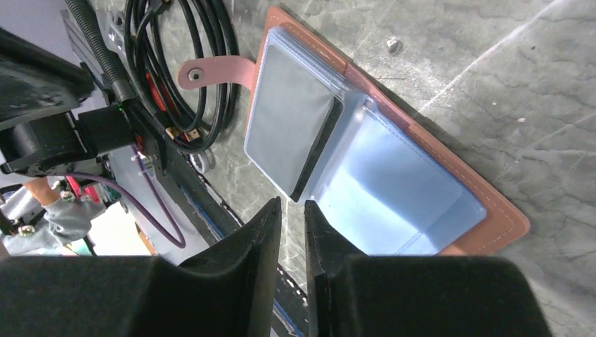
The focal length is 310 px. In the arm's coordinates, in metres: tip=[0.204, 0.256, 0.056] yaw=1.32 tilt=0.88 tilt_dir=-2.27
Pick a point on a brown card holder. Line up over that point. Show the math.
Brown card holder: at (503, 226)
Going straight down, the gripper lands at: (337, 180)
Offset right in the image ≈ 0.079 m
Offset up in the image ≈ 0.014 m, after correcting for the viewing angle (in raw pixels, the point is below the landing spot)
Image right, in the arm's axes = (cos(yaw), sin(yaw)) = (cos(1.32), sin(1.32)) = (0.248, 0.969)
Image up, in the arm's axes = (-sin(yaw), cos(yaw)) = (-0.969, 0.248)
Move = offset right · image right + offset up · image up = 0.079 · (0.248, 0.969) + 0.014 · (-0.969, 0.248) = (0.006, 0.080) m
New position = tip + move = (0.204, 0.256) + (0.006, 0.080) = (0.210, 0.336) m
Distance to move = √(0.006² + 0.080²) = 0.080 m
Already lined up (within 0.02 m)? 0.080 ≥ 0.02, so no
